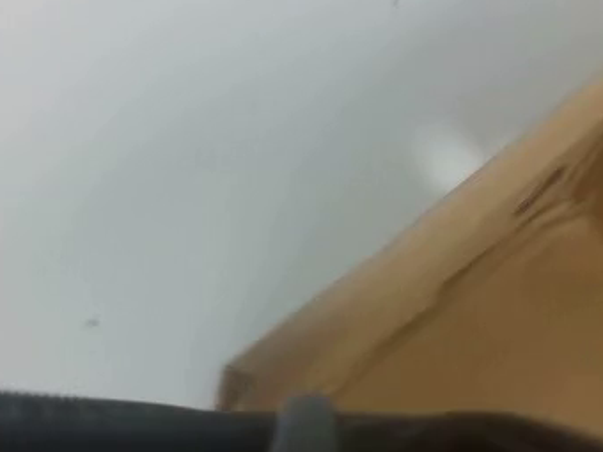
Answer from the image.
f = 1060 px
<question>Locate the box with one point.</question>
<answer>(x=586, y=311)</answer>
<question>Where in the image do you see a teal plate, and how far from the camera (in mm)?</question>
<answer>not found</answer>
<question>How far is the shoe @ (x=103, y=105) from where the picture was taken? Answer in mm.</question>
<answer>not found</answer>
